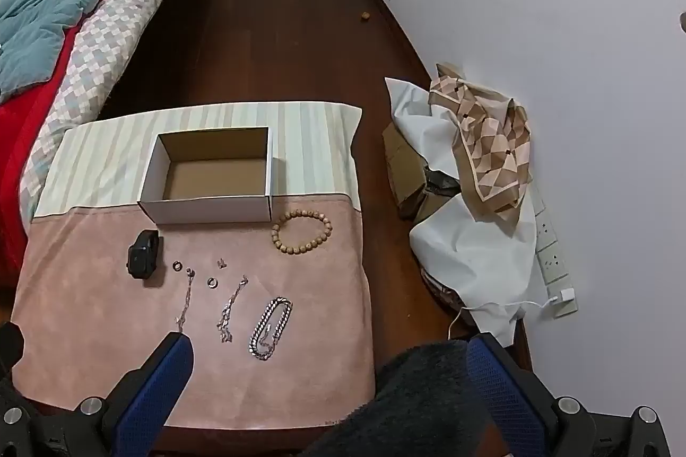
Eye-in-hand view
**Would swinging the camera left bring the striped cloth at (100, 159) closer to the middle of the image?**
yes

**If this photo were rotated 90 degrees counterclockwise, would the striped cloth at (100, 159) end up nearer the top or bottom?**
bottom

